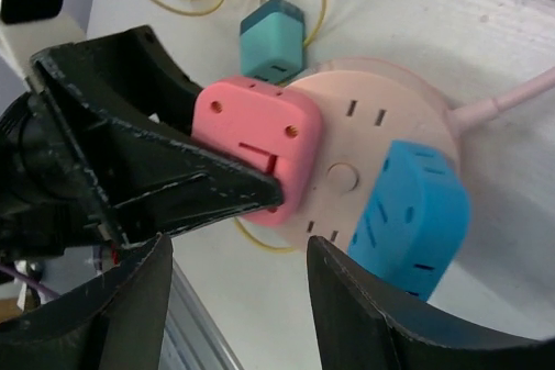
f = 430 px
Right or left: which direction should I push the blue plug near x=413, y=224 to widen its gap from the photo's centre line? Right
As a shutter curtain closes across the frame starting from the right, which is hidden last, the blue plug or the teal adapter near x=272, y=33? The teal adapter
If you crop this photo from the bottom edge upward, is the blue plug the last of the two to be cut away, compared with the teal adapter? No
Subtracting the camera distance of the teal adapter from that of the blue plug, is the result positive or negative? Negative
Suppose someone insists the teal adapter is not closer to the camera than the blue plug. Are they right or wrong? Right
